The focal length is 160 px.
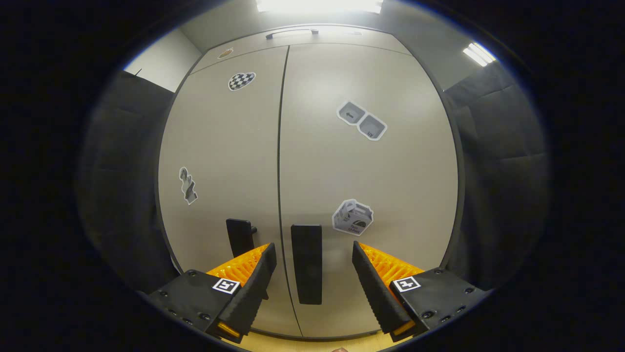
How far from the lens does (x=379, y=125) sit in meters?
0.172

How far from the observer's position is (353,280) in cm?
16.4

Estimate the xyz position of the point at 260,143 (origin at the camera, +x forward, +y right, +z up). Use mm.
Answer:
(180, -66, 50)

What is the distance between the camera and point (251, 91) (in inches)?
7.32

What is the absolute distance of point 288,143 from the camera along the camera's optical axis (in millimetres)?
178

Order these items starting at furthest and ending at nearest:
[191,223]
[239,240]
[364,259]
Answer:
[191,223] > [239,240] > [364,259]

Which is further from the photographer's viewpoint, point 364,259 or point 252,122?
point 252,122

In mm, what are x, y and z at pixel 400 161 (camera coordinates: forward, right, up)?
(169, 106, 26)

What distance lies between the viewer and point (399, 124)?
6.71 inches

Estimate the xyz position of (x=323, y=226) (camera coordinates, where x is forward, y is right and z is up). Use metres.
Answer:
(0.170, 0.011, -0.061)

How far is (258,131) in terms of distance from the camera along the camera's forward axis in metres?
0.181

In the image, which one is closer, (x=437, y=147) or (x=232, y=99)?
(x=437, y=147)

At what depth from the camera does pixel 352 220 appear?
0.169 m

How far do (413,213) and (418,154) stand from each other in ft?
0.283

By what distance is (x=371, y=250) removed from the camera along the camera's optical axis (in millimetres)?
124

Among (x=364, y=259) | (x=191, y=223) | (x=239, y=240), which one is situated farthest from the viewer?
(x=191, y=223)

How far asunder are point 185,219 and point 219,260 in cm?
9.0

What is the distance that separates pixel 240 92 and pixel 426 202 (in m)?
0.319

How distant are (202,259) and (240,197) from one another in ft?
0.486

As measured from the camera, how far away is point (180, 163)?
180 mm

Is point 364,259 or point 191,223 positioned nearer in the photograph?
point 364,259

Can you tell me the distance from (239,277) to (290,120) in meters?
0.189

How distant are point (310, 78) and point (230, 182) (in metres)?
0.197
